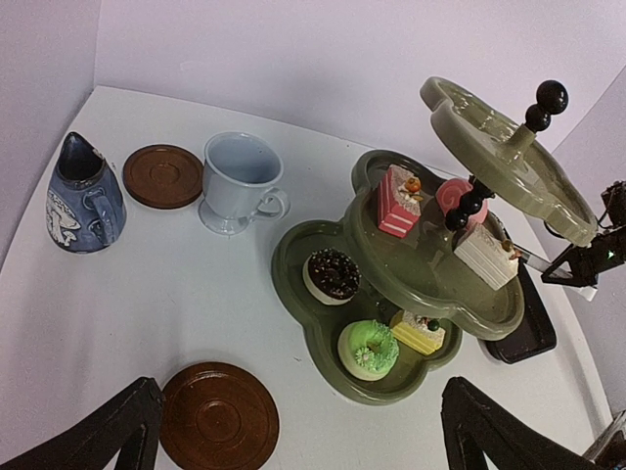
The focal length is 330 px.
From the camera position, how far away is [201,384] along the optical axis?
0.263 m

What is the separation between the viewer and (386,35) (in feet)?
1.645

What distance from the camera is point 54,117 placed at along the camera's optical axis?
339 millimetres

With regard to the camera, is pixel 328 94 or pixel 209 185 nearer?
pixel 209 185

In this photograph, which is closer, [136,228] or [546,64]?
[136,228]

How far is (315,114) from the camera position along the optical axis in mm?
620

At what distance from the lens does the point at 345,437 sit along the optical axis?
0.288 m

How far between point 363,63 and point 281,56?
149 mm

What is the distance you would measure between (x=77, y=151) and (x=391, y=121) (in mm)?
578

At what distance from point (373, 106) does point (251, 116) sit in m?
0.239

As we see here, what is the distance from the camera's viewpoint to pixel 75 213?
26.2cm

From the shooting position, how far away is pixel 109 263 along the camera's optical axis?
11.98 inches

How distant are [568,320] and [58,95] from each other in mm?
1086

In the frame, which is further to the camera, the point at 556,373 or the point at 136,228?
the point at 556,373

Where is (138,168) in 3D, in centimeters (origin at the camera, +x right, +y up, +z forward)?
(-21.0, 7.7, 38.6)

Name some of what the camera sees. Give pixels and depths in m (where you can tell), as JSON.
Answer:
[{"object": "chocolate doughnut", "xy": [331, 276], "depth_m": 0.373}, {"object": "olive-green three-tier stand", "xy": [411, 279], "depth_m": 0.263}, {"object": "pink roll", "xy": [455, 198]}, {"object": "yellow slice", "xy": [419, 333], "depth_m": 0.367}, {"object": "white slice", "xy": [484, 257], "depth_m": 0.298}, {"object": "green doughnut", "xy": [369, 348], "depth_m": 0.342}]

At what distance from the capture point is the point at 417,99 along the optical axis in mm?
617

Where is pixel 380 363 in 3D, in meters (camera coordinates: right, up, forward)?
(0.081, -0.138, 0.318)
